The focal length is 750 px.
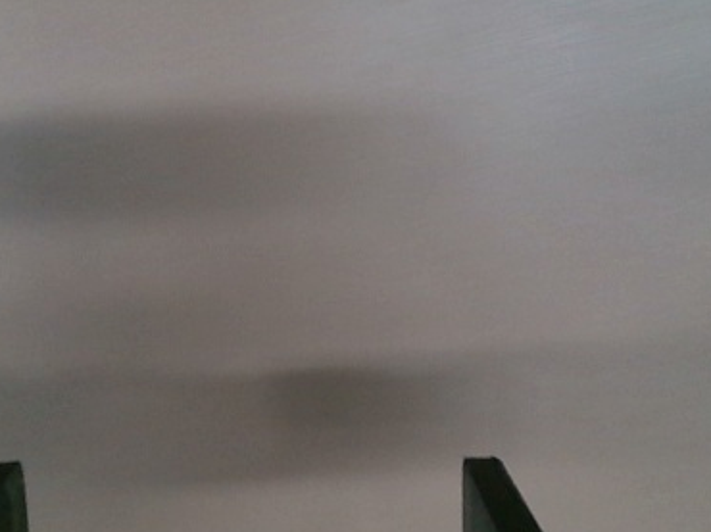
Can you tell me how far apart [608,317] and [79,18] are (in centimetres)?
17.2

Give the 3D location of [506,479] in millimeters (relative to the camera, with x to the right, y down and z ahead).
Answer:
(27, 39, 142)

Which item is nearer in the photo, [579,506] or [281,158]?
[281,158]

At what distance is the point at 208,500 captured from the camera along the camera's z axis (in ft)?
0.759

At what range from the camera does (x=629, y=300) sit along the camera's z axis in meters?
0.220

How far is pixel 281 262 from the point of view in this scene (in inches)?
8.45

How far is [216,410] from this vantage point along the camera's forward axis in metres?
0.225

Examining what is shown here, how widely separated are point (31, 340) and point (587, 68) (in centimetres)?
17.8

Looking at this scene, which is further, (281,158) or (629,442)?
(629,442)

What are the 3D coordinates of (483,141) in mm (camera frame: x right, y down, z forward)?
(35, -35, 208)

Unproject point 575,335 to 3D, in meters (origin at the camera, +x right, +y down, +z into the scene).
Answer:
(0.063, 0.019, 0.222)

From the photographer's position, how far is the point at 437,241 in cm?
21.4

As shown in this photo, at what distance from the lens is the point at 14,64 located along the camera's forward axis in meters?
0.199

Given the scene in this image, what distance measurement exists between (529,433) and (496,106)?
9.6cm

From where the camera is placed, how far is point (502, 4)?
20.0 centimetres

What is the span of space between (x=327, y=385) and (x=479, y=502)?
9.0 cm

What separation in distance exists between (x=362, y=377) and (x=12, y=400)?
107mm

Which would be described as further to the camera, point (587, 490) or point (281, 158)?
point (587, 490)

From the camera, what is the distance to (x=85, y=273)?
21.4 centimetres

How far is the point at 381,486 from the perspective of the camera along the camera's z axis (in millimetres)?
232

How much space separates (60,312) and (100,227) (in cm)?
2.9
